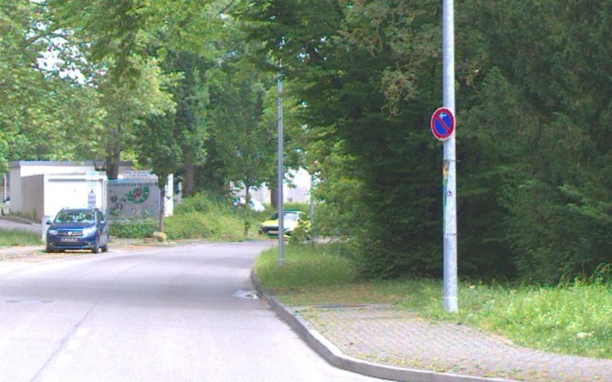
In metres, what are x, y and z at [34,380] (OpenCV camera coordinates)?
(-2.52, 1.76, 23.54)

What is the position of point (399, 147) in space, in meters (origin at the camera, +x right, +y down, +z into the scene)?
(1.75, -0.80, 47.39)

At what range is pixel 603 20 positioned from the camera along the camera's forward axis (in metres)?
36.2

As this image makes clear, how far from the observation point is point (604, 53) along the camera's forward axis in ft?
118

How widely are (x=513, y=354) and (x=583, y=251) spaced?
14794 mm

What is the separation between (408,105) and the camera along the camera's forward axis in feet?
152

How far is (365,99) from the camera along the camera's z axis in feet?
157

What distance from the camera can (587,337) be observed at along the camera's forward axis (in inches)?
1055

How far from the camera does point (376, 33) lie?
47.8 metres

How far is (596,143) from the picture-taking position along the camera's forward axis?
1420 inches

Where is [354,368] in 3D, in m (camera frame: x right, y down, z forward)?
(0.50, 1.84, 26.61)

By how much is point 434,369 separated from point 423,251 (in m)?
24.2

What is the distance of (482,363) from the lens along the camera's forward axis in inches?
996

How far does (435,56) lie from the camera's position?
4187 centimetres
